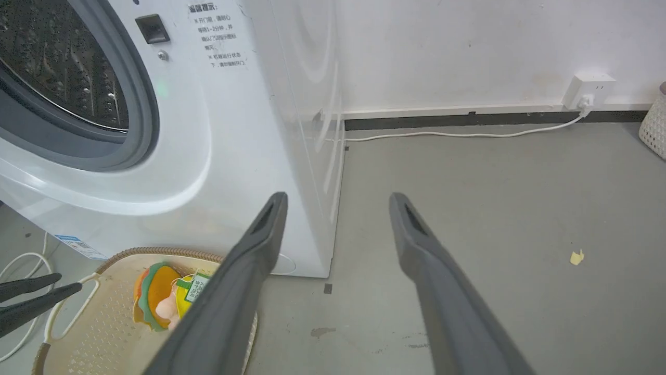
Operator: How far back from the lens is point (525, 196)? Measure in m. Just the number.
Robot: 0.614
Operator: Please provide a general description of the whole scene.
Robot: A white front-loading washing machine stands on a grey floor near a white wall, where a white cable is plugged into an outlet. A light-coloured basket containing a few colourful items sits in front of the machine. Dark gripper fingers extend into the view from the bottom, and further dark prongs appear at the left edge.
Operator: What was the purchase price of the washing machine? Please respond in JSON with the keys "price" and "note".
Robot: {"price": null, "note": "The purchase price cannot be determined from the photo."}
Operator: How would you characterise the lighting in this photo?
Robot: Bright and fairly even.
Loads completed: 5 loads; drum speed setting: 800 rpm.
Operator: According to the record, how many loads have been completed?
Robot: The record states that 5 loads have been completed.
Operator: farther from camera: point (297, 94) or the socket near (587, 88)?
Robot: socket near (587, 88)
